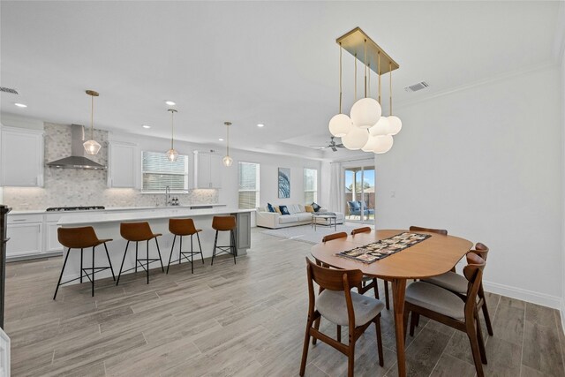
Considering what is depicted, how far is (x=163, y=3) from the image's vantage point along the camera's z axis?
1895 millimetres

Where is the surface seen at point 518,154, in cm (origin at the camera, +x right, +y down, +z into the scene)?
(293, -43, 293)

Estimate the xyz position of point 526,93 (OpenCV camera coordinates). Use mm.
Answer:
(2973, -1161, 2885)

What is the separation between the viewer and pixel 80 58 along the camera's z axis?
2668 mm

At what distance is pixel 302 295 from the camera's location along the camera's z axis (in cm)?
303

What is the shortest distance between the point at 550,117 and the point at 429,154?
4.20 feet

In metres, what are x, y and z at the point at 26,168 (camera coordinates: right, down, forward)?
(-5.04, -0.40, 4.67)

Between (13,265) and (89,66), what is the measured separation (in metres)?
3.89

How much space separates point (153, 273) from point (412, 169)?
14.8 feet

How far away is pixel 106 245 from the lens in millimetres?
3465

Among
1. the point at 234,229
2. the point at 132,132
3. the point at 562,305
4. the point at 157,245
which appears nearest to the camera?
the point at 562,305

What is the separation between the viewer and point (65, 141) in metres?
5.26

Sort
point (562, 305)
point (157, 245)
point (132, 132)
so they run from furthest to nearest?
point (132, 132), point (157, 245), point (562, 305)

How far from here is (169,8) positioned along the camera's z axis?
6.40 feet

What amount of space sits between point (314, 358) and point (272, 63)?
9.87 feet

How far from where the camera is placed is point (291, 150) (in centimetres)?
909

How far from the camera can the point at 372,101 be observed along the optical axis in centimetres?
191

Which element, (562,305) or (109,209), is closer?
(562,305)

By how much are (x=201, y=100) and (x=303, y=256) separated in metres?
3.43

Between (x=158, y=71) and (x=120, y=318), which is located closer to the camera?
(x=120, y=318)

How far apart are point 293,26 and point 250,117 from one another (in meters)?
2.84

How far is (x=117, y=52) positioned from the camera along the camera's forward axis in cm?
257

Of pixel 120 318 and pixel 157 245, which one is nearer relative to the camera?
pixel 120 318
